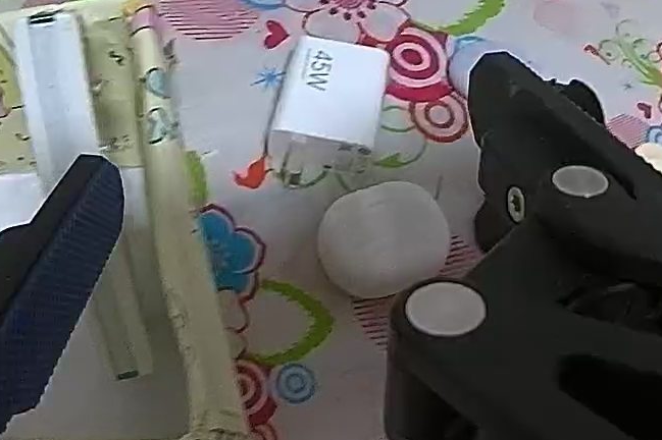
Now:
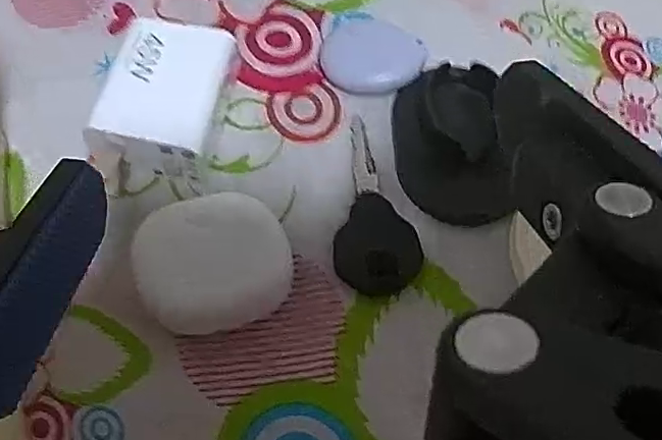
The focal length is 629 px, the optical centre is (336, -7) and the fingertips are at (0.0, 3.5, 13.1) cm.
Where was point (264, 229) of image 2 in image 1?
[428, 212]
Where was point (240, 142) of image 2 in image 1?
[391, 142]
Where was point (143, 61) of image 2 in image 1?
[316, 73]
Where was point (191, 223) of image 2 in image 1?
[371, 207]
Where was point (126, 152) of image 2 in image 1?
[303, 150]
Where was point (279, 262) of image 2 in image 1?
[441, 238]
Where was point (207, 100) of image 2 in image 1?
[375, 106]
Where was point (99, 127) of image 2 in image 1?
[286, 129]
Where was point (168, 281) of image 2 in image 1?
[353, 255]
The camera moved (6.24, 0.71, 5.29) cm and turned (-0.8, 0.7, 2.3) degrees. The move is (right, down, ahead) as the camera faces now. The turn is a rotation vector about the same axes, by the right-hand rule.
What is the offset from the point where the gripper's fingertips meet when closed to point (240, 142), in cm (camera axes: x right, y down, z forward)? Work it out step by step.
In image 1: (391, 142)
Lens distortion: small
Corrected for the turn = (391, 142) rotated by (0.8, -0.7, -2.3) degrees = (389, 130)
Disparity in x = 389 - 240 = 149 px
Pixels from centre = 389 - 336 = 53 px
Depth = (focal length · move right - pixels from centre · move ahead) / disparity = (629 · 6.24 - 53 · 5.29) / 149 = (3924.96 - 280.37) / 149 = 3644.59 / 149 = 24.5 cm
Right of the camera = (x - centre x) · depth / focal length = (240 - 336) · 24.5 / 629 = -3.7 cm
Down from the camera = (y - centre y) · depth / focal length = (142 - (-7)) · 24.5 / 629 = 5.8 cm
From the fingertips = (right, down, depth) - fingertips = (-3.7, 5.8, 24.5) - (0.0, 3.5, 13.1) = (-3.7, 2.3, 11.4) cm
If I closed now, would that point be between the fingertips? no
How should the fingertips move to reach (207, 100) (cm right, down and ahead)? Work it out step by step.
In image 1: (375, 106)
Lens distortion: small
Corrected for the turn = (375, 106) rotated by (0.8, -0.7, -2.3) degrees = (372, 95)
Disparity in x = 372 - 207 = 165 px
Pixels from centre = 372 - 336 = 36 px
Depth = (focal length · move right - pixels from centre · move ahead) / disparity = (629 · 6.24 - 36 · 5.29) / 165 = (3924.96 - 190.44) / 165 = 3734.52 / 165 = 22.6 cm
Right of the camera ≈ -4.8 cm
Down from the camera ≈ 3.9 cm
From the fingertips = (right, down, depth) - fingertips = (-4.8, 3.9, 22.6) - (0.0, 3.5, 13.1) = (-4.8, 0.4, 9.5) cm
If I closed now, would that point be between the fingertips? no
